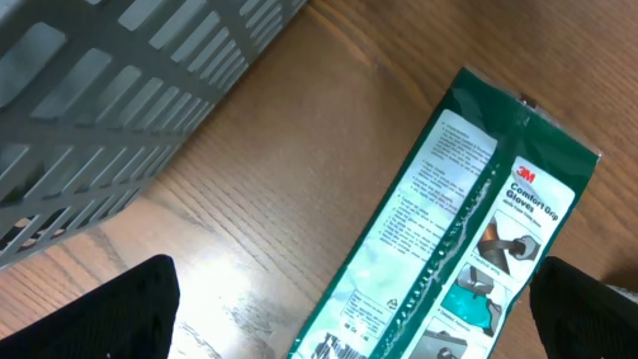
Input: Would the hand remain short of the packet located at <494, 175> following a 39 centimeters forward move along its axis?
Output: no
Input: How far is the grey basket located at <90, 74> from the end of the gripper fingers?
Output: 10.1 centimeters
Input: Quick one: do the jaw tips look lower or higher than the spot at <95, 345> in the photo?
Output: higher
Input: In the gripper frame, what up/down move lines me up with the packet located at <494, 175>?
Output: down by 10.3 centimeters
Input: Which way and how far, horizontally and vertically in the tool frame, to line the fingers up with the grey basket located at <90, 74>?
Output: left by 8.0 centimeters / up by 3.3 centimeters
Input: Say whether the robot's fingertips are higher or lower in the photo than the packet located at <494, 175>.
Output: lower
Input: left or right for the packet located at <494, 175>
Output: right
